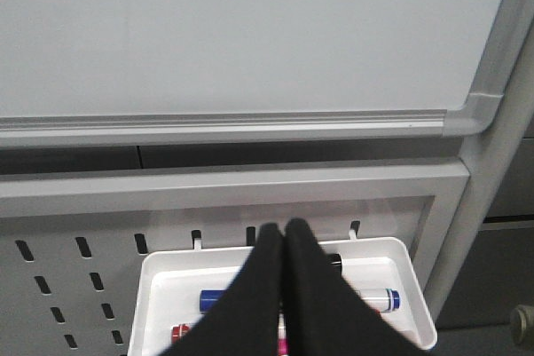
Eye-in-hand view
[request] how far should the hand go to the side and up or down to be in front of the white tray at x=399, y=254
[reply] Right: 101mm; down: 160mm
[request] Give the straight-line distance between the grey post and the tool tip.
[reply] About 248mm
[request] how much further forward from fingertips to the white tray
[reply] About 220mm
